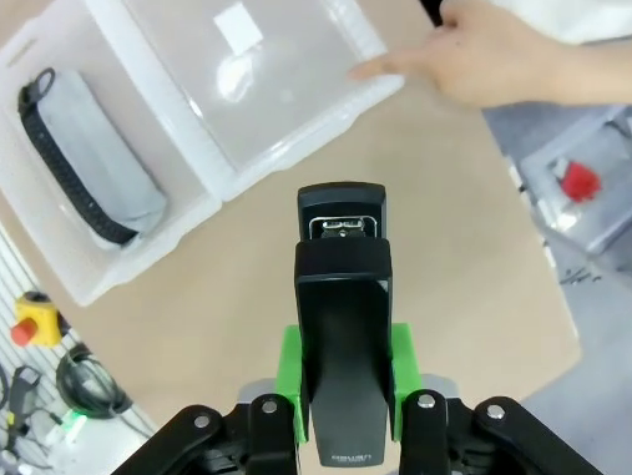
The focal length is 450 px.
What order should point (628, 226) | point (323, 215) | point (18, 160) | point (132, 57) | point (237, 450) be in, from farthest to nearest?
1. point (628, 226)
2. point (18, 160)
3. point (132, 57)
4. point (323, 215)
5. point (237, 450)

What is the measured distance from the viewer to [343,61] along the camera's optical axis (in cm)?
46.9

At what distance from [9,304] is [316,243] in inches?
31.78

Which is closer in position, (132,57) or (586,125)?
(132,57)

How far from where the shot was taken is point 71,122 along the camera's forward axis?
1.472 feet

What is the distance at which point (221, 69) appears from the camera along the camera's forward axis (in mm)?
468

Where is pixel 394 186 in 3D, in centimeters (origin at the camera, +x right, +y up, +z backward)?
(9.0, 5.9, -51.3)

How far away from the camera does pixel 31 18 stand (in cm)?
44.0

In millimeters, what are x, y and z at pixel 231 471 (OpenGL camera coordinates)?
(-22, -60, -104)

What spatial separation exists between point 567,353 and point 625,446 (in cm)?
191.9

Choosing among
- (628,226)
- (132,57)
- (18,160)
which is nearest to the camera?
(132,57)

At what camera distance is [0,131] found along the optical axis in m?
0.453

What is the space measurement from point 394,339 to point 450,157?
414 mm

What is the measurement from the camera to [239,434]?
0.103 metres

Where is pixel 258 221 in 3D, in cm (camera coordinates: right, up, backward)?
(-6.7, 1.9, -52.2)

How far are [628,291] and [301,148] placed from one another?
1711mm

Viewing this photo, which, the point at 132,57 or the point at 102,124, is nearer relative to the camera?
the point at 132,57

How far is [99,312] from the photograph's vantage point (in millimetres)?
553

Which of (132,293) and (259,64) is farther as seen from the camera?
(132,293)

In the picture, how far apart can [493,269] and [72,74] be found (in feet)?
1.860

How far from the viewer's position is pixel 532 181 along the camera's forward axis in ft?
4.557

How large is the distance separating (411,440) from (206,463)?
4.9 cm

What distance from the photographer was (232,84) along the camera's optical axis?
47.4 centimetres
